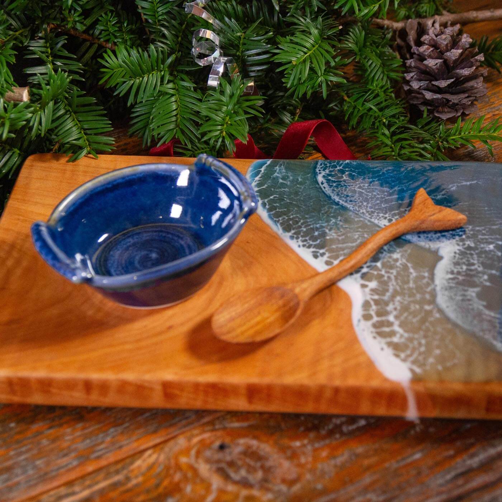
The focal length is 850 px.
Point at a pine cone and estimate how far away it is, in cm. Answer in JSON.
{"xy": [440, 68], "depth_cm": 54.0}
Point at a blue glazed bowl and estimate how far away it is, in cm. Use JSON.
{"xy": [147, 230], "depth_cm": 43.0}
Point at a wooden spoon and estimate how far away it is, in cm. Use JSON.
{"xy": [293, 297], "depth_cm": 39.3}
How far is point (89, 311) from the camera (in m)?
0.400
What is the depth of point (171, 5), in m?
0.495
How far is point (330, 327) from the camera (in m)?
0.388
